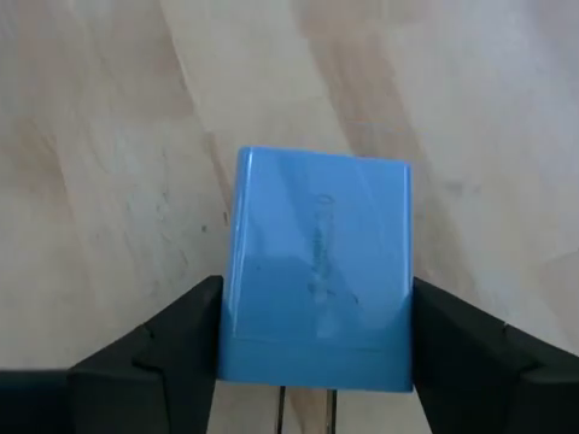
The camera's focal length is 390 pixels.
**From where this photo was taken, how far away is the light blue block at (321, 271), in cm? No need to be exact.**
9 cm

**From where this photo was taken, how far away is the point at (282, 326), in cm? No need to be exact.**
9 cm

**From where this photo was taken, how far away is the point at (142, 159), in cm? No need to be exact.**
12 cm

**From where this photo was taken, how far away is the point at (484, 289), in cm? No need to be exact.**
13 cm

